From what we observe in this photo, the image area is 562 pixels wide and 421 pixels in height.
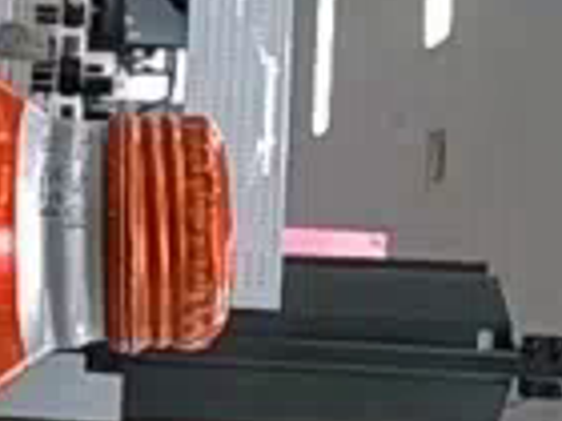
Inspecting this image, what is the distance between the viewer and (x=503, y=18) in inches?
159.90

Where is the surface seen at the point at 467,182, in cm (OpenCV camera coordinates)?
(81.7, -12.4, 424.3)

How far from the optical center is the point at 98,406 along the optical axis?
7.427 feet

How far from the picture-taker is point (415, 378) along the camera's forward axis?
1678mm

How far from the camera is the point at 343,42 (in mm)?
6602

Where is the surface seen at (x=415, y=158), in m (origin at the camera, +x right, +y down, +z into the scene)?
(0.681, -0.274, 4.908)

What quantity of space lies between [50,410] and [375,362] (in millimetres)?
1031

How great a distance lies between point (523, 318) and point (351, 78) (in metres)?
3.026

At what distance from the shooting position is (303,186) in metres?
6.755

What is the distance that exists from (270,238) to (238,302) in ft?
0.434

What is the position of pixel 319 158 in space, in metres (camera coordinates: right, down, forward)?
(0.246, -0.384, 6.698)

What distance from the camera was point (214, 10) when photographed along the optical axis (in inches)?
65.93

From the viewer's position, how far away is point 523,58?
3828mm

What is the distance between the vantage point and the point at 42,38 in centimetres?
150.4

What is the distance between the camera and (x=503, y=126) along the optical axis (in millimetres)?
3951
